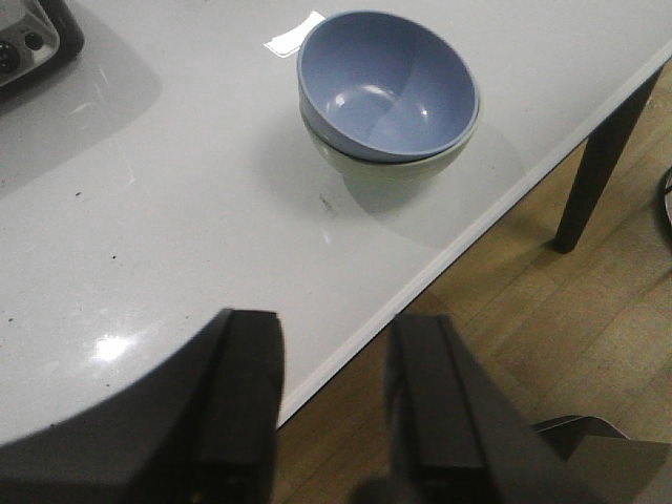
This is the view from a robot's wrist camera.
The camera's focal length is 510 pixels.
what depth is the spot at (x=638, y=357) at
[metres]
1.058 metres
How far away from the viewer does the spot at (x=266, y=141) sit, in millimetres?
439 millimetres
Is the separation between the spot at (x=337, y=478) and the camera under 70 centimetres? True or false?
false
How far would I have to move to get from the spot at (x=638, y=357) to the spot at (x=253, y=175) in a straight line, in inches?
38.7 inches
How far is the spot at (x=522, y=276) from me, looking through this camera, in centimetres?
117.0 centimetres
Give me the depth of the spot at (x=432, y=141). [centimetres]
39.7 centimetres
